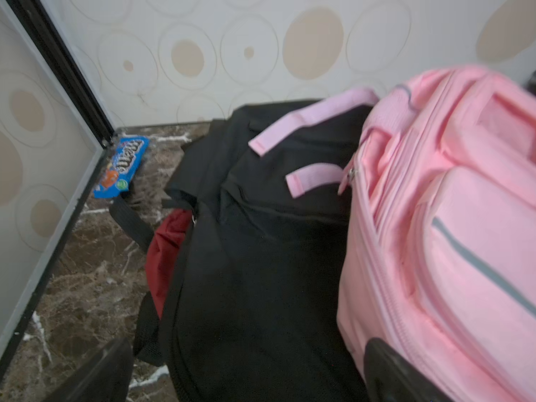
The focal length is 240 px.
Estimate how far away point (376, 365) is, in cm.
8.4
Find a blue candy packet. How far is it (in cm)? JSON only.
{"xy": [132, 145], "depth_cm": 42.3}
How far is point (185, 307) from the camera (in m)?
0.17
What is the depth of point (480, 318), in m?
0.13
